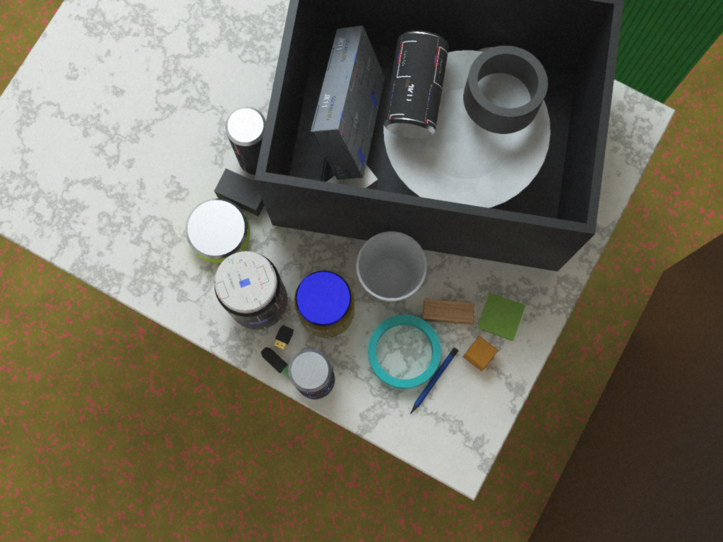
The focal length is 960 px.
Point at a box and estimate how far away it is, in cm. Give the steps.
Position in the image: (349, 103)
Opposite edges: (333, 171), (364, 28)
Size in pixels = sqrt((364 - 333)**2 + (171 - 28)**2) = 146 px
Physical size ~ 20.1 cm
Depth = focal length * physical size / size in pixels = 960 * 20.1 / 146 = 132.2 cm
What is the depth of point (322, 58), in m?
1.386
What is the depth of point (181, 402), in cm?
199.6
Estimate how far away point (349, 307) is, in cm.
121.4
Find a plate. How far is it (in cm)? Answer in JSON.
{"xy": [470, 148], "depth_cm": 125.9}
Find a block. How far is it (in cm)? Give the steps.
Position in the image: (240, 192)
Opposite edges: (236, 204), (248, 179)
Size in pixels = sqrt((248 - 236)**2 + (204 - 179)**2) = 28 px
Physical size ~ 3.9 cm
Depth = focal length * physical size / size in pixels = 960 * 3.9 / 28 = 133.7 cm
